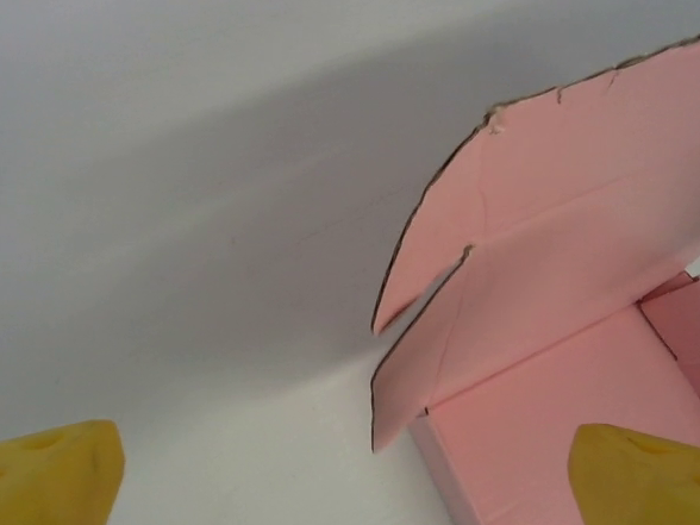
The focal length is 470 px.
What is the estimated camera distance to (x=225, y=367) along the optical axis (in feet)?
0.741

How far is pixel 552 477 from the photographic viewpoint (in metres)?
0.224

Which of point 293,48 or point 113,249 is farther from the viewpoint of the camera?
point 293,48

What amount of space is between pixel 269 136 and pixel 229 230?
6.4 cm

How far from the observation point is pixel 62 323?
0.738 ft

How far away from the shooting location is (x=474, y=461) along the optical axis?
0.223 metres

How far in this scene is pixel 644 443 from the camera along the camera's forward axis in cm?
8.0

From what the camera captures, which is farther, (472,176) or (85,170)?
(85,170)

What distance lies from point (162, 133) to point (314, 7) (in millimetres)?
135

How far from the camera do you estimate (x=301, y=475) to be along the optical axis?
213 mm

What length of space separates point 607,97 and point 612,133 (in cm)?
1.4

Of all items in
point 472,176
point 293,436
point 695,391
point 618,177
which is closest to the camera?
point 472,176

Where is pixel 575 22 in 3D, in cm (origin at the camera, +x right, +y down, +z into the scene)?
(15.8, -16.8, 33.2)

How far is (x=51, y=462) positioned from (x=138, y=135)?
0.760 ft

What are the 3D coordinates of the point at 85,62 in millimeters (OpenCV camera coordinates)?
(-161, -121, 278)

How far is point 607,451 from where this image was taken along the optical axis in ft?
0.265

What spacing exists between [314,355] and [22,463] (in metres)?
0.166

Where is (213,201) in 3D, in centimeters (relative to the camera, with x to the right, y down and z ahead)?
(-7.5, -3.3, 25.6)

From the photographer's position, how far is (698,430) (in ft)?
0.788

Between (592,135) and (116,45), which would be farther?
(116,45)

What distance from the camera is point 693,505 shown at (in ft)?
0.204

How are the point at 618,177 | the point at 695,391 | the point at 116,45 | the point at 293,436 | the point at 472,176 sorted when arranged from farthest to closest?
the point at 116,45 > the point at 695,391 > the point at 293,436 > the point at 618,177 > the point at 472,176

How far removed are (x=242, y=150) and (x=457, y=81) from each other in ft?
0.476
